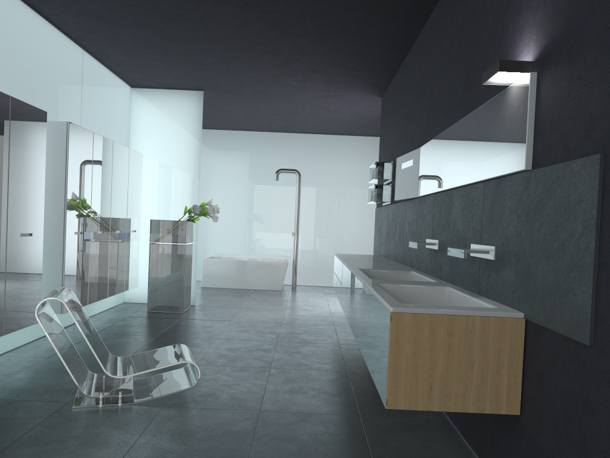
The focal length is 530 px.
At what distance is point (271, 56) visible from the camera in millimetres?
7203

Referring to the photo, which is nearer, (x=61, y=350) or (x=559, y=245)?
(x=559, y=245)

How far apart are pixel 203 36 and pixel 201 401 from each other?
174 inches

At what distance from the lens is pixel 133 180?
834 centimetres

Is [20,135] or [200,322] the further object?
[200,322]

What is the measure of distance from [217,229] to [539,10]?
10.9 metres

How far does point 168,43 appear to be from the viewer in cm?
686

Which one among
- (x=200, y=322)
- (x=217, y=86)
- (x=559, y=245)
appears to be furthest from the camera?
(x=217, y=86)

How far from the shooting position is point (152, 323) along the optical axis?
300 inches

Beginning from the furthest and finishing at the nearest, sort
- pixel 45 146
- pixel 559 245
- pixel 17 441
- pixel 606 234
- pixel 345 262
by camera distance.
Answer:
pixel 345 262
pixel 45 146
pixel 17 441
pixel 559 245
pixel 606 234

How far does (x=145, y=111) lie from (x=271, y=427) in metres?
6.93

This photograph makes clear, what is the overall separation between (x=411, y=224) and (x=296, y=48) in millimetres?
2767

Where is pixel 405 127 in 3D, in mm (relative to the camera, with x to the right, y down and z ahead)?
(1293, -1449, 6802)

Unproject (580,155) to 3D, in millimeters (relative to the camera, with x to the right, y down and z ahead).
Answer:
(1243, -384, 2383)

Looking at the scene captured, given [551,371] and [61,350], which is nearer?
[551,371]

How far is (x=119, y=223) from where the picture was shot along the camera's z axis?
782 centimetres

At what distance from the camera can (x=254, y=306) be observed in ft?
31.5

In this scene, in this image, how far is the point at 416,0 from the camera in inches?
207

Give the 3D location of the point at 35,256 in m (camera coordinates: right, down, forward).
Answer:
(-2.77, 0.16, 5.42)

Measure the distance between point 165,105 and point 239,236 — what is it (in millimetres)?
4576

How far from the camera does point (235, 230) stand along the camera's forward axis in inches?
517

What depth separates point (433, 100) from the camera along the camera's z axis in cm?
528

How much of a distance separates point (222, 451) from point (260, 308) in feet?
19.4
